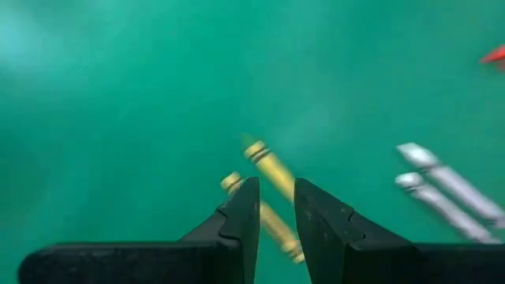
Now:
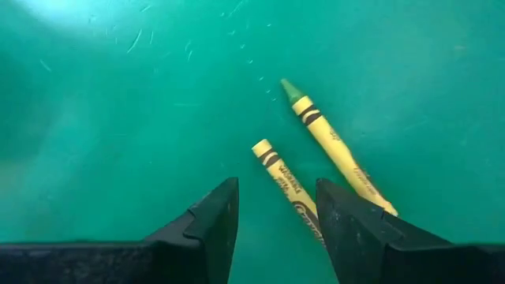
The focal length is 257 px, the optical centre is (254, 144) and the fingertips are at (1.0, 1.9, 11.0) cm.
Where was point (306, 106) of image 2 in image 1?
[256, 150]
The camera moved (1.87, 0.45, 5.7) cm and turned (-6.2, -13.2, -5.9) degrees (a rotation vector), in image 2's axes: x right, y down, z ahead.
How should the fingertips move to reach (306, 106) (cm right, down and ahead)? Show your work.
Match in image 1: (256, 150)
Lens distortion: small
Without the rotation = (256, 150) rotated by (6.2, 13.2, 5.9) degrees = (317, 125)
Disparity in y = 125 - 106 = 19 px
Pixels from centre = 125 - 144 = -19 px
Depth = (focal length * move down - pixels from centre * move ahead) / disparity = (257 * 0.45 - (-19) * 5.7) / 19 = (115.65 - (-108.3)) / 19 = 223.95 / 19 = 11.8 cm
Right of the camera = (x - centre x) * depth / focal length = (306 - 254) * 11.8 / 257 = 2.4 cm
Down from the camera = (y - centre y) * depth / focal length = (106 - 144) * 11.8 / 257 = -1.7 cm
Offset = (right, down, depth) - fingertips = (2.4, -1.7, 11.8) - (1.0, 1.9, 11.0) = (1.4, -3.6, 0.8) cm
Would closing now pinch that exact spot? no
